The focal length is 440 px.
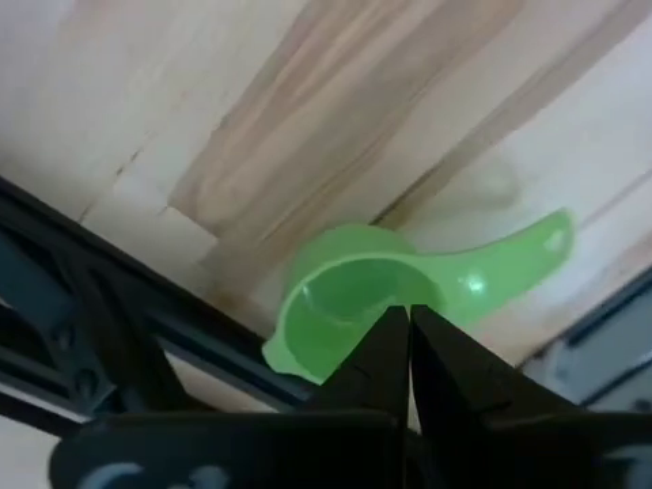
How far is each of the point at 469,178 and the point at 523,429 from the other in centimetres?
16.9

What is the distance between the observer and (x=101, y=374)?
0.490 ft

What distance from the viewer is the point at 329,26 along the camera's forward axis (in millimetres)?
163

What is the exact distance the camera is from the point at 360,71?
0.564ft

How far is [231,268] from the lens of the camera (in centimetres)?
21.1

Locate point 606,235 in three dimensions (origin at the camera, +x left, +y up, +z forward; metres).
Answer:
(-0.151, 0.005, 0.224)

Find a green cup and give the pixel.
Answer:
(376, 294)

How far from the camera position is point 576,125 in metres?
0.19

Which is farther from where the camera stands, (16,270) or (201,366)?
(201,366)

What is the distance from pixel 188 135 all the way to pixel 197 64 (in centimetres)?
2.7

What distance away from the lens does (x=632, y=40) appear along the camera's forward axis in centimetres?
17.3

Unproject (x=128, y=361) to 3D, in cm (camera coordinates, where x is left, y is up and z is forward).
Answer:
(6.7, -4.0, 15.6)

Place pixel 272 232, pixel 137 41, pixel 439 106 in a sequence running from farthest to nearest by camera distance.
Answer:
pixel 272 232 > pixel 439 106 > pixel 137 41

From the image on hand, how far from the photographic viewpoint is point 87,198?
188 millimetres

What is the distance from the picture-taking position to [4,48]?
6.28 inches

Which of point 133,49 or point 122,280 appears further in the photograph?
point 122,280

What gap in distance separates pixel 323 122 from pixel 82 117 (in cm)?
9.0

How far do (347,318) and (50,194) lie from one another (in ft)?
0.45
